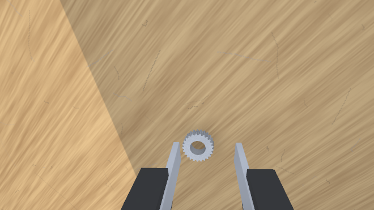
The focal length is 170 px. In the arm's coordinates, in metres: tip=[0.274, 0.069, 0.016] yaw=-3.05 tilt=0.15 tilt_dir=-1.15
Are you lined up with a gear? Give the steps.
Gear: pixel (196, 152)
Spot straight below the gripper: (208, 143)
Error right in the image ≈ -0.010 m
Error up in the image ≈ -0.011 m
Image right, in the arm's axes = (cos(yaw), sin(yaw)) = (cos(-3.05), sin(-3.05)) = (-0.996, -0.091)
Image up, in the arm's axes = (-sin(yaw), cos(yaw)) = (0.091, -0.996)
Move = error right × image right + error up × image up = -0.010 × (-0.996, -0.091) + (-0.011) × (0.091, -0.996) = (0.009, 0.012) m
New position = tip + move = (0.274, 0.069) + (0.009, 0.012) = (0.283, 0.081) m
Length of the move = √(0.009² + 0.012²) = 0.015 m
Lined up (within 0.02 m)? 0.015 < 0.02, so yes
